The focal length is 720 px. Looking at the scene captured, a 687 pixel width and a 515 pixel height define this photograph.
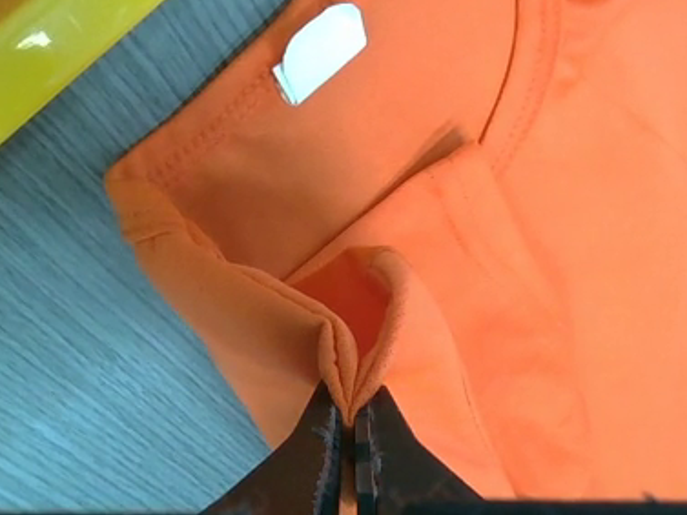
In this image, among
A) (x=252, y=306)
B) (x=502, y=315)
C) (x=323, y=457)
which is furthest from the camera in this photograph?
(x=502, y=315)

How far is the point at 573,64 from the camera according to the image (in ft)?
0.77

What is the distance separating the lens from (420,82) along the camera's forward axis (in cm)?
21.0

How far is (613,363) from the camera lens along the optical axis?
30.0 cm

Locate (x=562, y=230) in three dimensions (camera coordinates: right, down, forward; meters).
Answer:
(0.079, -0.010, 0.257)

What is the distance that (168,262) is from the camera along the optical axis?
0.576ft

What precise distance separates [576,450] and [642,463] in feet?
0.21

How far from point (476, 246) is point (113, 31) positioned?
0.486 feet

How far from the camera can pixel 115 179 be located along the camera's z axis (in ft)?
0.58

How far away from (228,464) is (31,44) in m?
0.16

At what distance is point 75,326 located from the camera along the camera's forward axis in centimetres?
18.6

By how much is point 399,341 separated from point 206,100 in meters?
0.08

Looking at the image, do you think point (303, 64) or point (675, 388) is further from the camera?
point (675, 388)

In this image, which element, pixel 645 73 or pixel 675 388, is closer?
pixel 645 73

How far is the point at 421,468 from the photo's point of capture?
0.09m

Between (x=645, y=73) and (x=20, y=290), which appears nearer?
(x=20, y=290)

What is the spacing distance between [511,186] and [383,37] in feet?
0.23

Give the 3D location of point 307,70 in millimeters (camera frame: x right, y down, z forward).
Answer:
(-9, -49, 190)

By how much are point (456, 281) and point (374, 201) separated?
4.1 centimetres

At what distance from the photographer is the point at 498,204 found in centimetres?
23.1

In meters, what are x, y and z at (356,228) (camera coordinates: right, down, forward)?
(0.004, -0.008, 0.209)

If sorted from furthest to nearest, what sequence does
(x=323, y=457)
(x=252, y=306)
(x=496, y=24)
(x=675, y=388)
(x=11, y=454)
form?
(x=675, y=388)
(x=496, y=24)
(x=11, y=454)
(x=252, y=306)
(x=323, y=457)

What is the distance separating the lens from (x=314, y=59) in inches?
7.47
